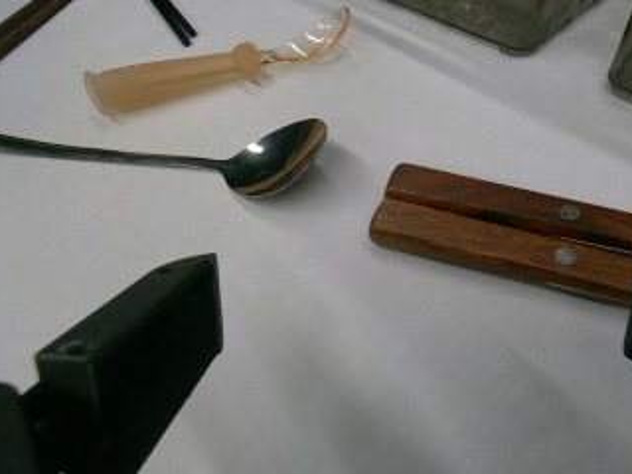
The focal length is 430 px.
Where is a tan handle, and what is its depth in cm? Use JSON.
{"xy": [131, 87], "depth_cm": 19.8}
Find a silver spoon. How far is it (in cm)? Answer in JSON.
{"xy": [261, 170], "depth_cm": 15.8}
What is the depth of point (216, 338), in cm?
8.3
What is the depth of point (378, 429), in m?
0.113
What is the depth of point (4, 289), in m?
0.152
